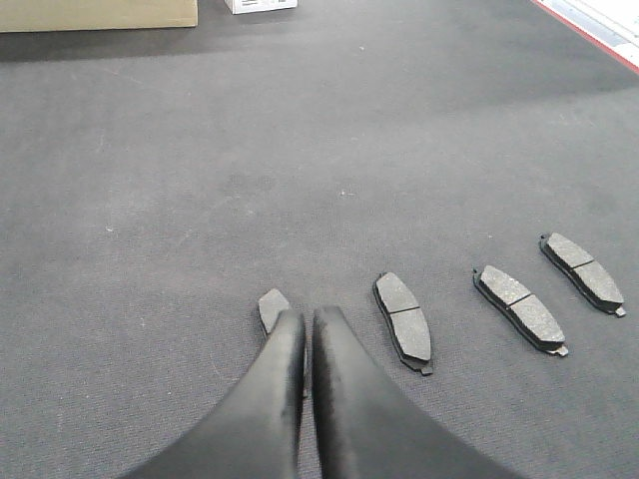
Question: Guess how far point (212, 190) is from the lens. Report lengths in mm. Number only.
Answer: 614

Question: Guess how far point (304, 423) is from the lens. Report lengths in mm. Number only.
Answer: 344

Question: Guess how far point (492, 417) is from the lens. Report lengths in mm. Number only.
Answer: 415

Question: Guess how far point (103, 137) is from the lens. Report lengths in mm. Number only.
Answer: 689

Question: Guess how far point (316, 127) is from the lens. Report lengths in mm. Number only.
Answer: 723

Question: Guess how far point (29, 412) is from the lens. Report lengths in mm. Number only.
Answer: 403

